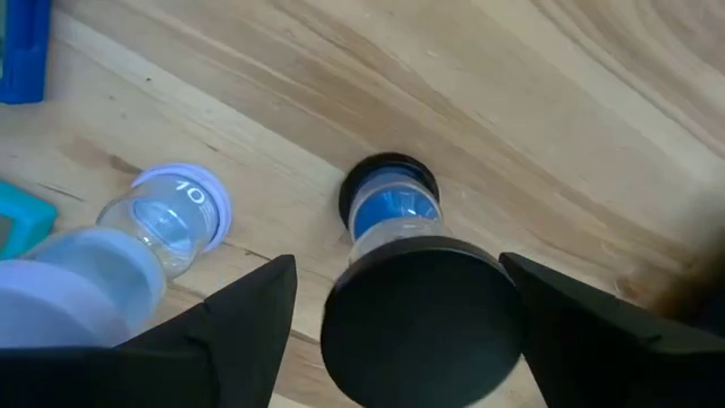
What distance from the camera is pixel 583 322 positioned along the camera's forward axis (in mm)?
71

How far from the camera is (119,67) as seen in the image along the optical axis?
0.489ft

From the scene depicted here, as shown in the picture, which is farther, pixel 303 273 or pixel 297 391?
pixel 297 391

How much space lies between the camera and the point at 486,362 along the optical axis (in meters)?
0.09

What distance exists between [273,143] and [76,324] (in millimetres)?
104

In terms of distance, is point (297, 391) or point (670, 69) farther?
point (297, 391)

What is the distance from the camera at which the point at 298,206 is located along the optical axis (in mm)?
175

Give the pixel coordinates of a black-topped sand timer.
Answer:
(391, 215)

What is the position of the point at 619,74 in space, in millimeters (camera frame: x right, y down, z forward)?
(115, -60, 167)

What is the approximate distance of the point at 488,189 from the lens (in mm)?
181

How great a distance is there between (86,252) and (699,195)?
0.27 metres

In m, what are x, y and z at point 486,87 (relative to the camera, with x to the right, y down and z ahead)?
(0.053, -0.052, 0.164)

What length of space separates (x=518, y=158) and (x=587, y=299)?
114 mm

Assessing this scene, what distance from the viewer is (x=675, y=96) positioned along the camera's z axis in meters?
0.17

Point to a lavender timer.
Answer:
(171, 221)

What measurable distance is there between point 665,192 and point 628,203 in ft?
0.07

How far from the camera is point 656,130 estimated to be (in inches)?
7.01

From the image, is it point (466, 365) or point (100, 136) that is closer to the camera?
point (466, 365)

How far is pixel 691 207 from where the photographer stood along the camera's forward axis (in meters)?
0.19
